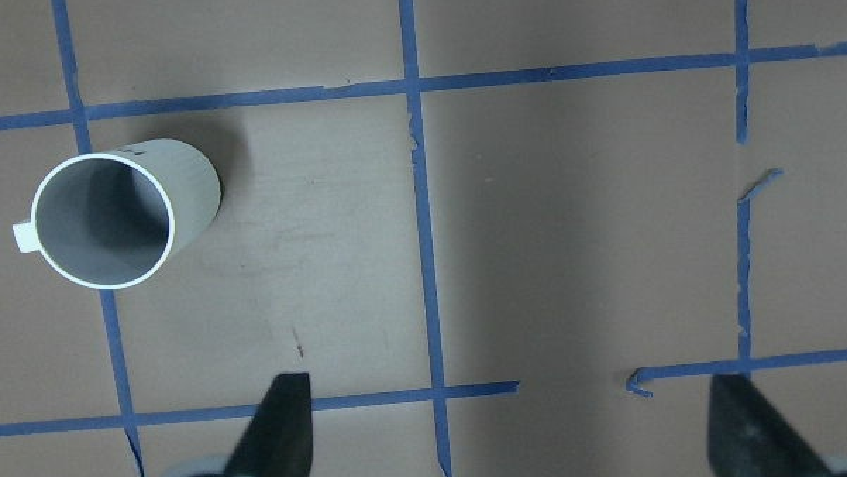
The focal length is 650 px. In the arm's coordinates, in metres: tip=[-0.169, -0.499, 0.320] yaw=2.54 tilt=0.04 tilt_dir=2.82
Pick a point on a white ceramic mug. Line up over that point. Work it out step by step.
White ceramic mug: at (114, 212)
Spot straight below the gripper: (460, 188)
Gap right in the picture ≈ -0.244 m
Gap up in the picture ≈ -0.009 m
Picture right, in the arm's axes = (cos(yaw), sin(yaw)) = (cos(2.54), sin(2.54)) = (-0.824, 0.566)
Picture up, in the arm's axes = (-sin(yaw), cos(yaw)) = (-0.566, -0.824)
Move = gap right × picture right + gap up × picture up = -0.244 × (-0.824, 0.566) + (-0.009) × (-0.566, -0.824) = (0.206, -0.131) m
Target = tip + move = (-0.169, -0.499) + (0.206, -0.131) = (0.037, -0.630) m
Distance to move = √(0.206² + (-0.131)²) = 0.244 m
Lined up before the move (within 0.02 m)? 0.244 ≥ 0.02, so no
